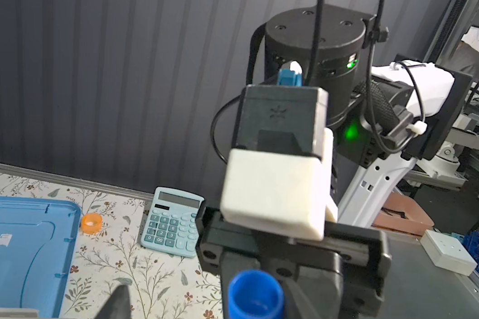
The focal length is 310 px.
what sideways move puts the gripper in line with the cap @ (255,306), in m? right: 0.017 metres
